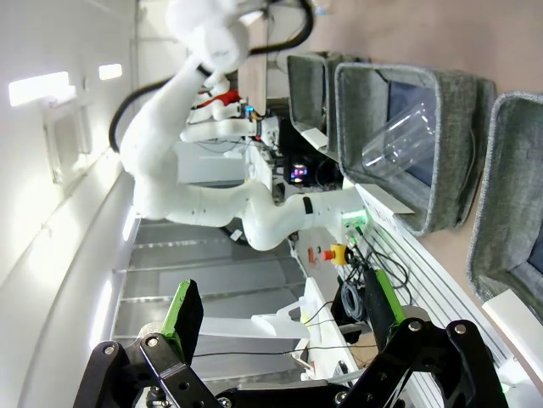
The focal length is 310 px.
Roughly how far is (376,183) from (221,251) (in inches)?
171.53

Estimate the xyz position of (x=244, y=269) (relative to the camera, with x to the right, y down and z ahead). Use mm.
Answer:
(-387, 884, 4464)

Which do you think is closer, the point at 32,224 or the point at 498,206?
the point at 498,206

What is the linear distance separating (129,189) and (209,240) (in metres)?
1.667

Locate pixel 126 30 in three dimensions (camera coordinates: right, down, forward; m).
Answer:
(-2.556, -3.167, 4.412)

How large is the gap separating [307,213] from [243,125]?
4.204ft

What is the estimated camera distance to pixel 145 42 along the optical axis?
5.111 m

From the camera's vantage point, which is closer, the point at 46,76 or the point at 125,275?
the point at 46,76

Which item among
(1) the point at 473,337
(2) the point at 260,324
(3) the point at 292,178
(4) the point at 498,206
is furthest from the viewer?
(3) the point at 292,178

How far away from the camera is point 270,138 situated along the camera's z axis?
199.6 centimetres

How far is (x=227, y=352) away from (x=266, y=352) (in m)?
0.448

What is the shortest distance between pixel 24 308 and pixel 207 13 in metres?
2.342

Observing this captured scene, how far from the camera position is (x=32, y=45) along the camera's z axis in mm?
1771

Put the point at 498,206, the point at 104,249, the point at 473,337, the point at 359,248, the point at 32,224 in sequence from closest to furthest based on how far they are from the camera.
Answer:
the point at 473,337
the point at 498,206
the point at 359,248
the point at 32,224
the point at 104,249

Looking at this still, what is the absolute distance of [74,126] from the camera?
9.054 feet

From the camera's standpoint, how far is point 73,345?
7.429 ft

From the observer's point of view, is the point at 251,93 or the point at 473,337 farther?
the point at 251,93

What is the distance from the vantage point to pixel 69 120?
265.7 cm

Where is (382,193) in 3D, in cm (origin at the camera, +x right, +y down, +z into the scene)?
(19.8, -2.8, 52.8)

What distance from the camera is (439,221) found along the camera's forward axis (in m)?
0.380

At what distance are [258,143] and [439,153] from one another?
89.86 inches

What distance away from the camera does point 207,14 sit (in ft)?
1.330

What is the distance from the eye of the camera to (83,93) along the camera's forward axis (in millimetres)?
2962
